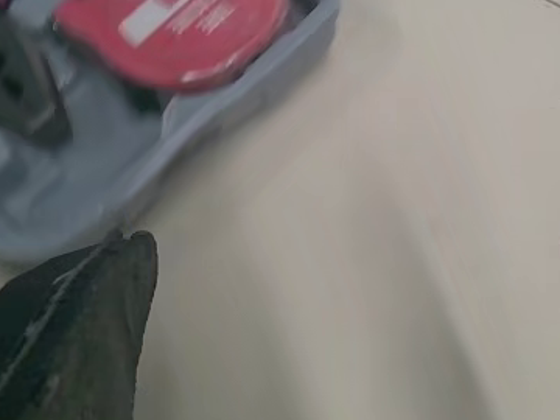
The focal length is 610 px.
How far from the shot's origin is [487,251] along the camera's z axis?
0.16 metres

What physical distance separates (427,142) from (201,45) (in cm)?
6.9

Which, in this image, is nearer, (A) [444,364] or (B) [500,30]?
(A) [444,364]

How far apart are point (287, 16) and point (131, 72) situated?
0.156ft

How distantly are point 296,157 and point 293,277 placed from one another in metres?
0.04

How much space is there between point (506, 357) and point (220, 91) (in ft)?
0.33

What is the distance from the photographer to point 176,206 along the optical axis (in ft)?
0.57

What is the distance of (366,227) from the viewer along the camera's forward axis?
16.5 centimetres

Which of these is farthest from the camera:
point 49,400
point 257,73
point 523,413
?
point 257,73

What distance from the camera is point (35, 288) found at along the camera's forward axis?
73mm

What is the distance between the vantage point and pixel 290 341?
15.5 centimetres

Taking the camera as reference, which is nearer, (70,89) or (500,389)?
(500,389)

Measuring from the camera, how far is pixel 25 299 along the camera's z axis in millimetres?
70

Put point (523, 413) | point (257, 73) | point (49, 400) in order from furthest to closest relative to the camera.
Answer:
point (257, 73), point (523, 413), point (49, 400)

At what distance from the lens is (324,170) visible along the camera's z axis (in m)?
0.17

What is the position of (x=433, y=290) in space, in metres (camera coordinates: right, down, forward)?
(0.039, 0.020, 0.155)

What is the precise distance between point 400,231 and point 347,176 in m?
0.02

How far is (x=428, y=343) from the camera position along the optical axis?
0.492ft

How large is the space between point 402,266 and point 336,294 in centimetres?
1.8

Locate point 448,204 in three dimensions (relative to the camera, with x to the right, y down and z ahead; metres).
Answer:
(0.046, -0.001, 0.165)

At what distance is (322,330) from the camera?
15.5 cm

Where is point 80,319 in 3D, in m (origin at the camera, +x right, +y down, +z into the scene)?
(-0.022, 0.012, 0.070)

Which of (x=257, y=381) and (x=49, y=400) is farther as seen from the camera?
(x=257, y=381)
